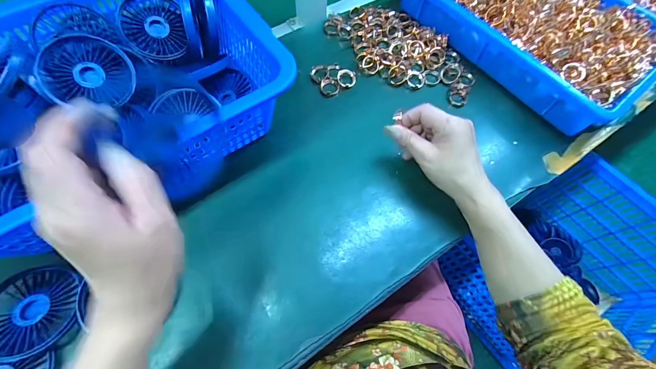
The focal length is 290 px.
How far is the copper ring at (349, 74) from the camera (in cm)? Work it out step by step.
Edge pixels: (346, 69), (346, 88)
Physical span: about 3.0 cm
Span in the image = 88 - 69 = 19 px
Distance = focal length * physical span / span in the image = 290 * 3.0 / 19 = 45.8 cm
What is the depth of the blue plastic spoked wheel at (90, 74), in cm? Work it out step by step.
Edge pixels: (33, 70), (135, 70)
Physical span: about 12.1 cm
Span in the image = 135 - 33 = 102 px
Distance = focal length * physical span / span in the image = 290 * 12.1 / 102 = 34.4 cm
